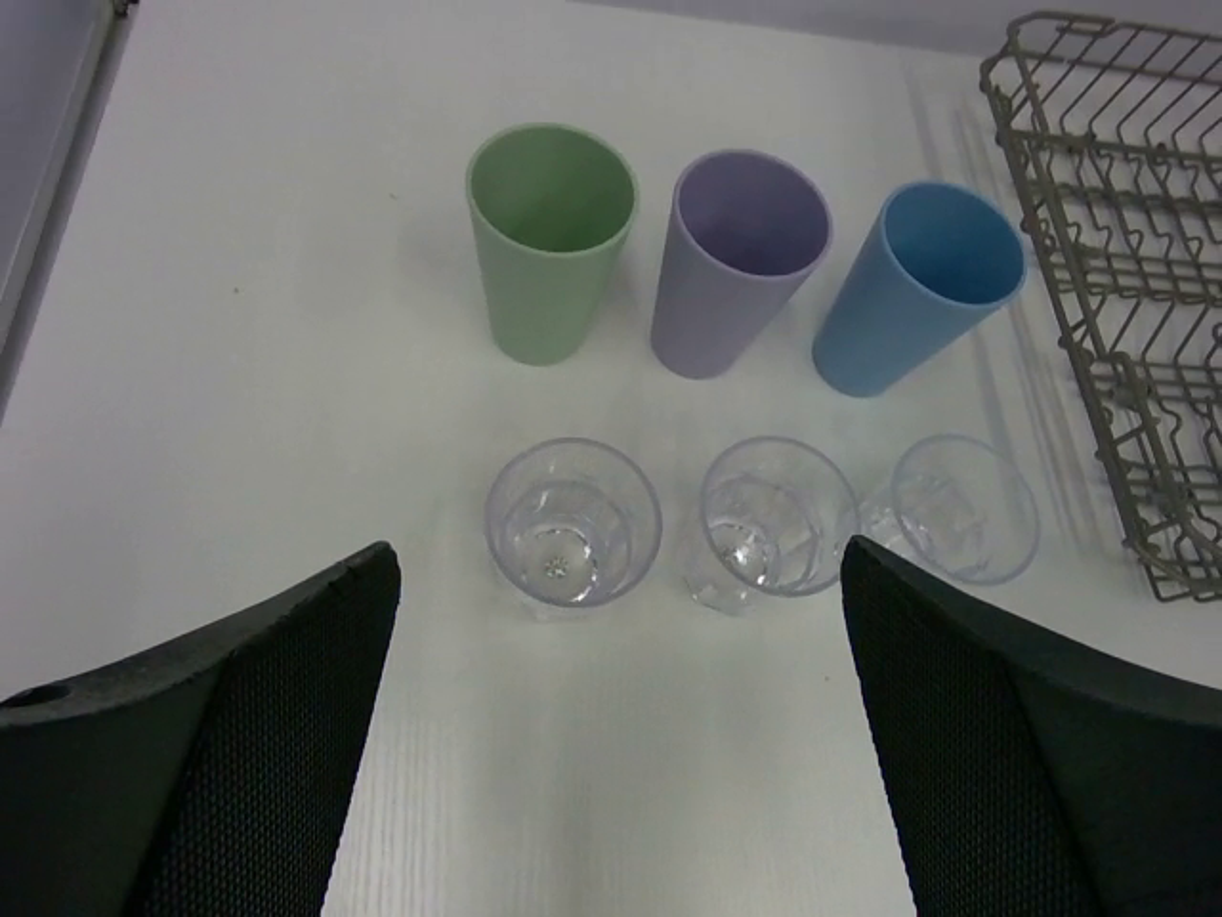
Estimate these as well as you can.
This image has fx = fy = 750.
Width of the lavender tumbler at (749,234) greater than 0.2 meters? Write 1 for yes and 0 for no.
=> 0
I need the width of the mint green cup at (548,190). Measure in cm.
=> 7.3 centimeters
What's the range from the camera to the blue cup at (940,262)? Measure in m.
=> 0.459 meters
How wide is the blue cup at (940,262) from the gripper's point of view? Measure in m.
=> 0.079 meters
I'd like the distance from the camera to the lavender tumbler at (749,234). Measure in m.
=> 0.449 meters
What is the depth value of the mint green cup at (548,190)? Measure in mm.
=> 422 millimeters
